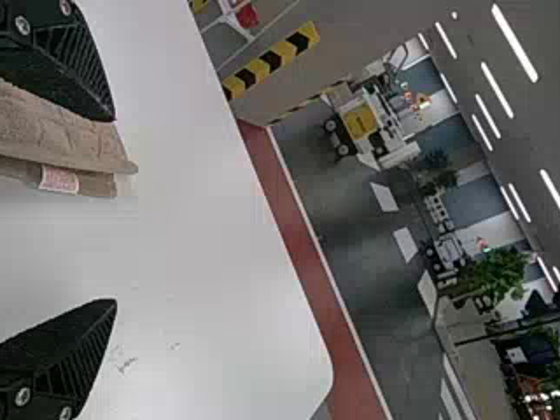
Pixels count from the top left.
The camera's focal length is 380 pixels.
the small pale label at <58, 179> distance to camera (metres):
0.3
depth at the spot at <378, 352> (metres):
3.5
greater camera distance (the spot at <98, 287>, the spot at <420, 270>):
spot at <420, 270>
